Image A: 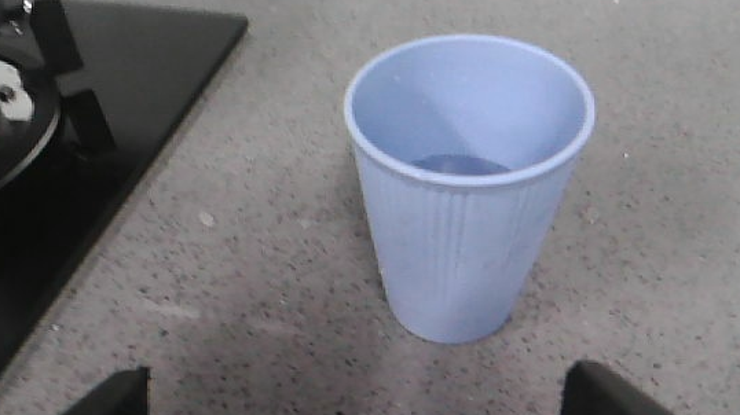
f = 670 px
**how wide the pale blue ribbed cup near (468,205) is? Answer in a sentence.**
Measured across, the pale blue ribbed cup near (468,205) comes to 7.8 cm.

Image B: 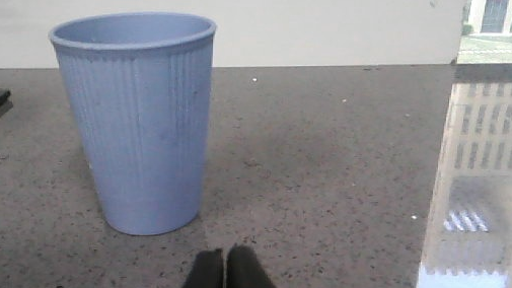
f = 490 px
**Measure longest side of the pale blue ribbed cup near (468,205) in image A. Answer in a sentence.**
The physical length of the pale blue ribbed cup near (468,205) in image A comes to roughly 11.3 cm.

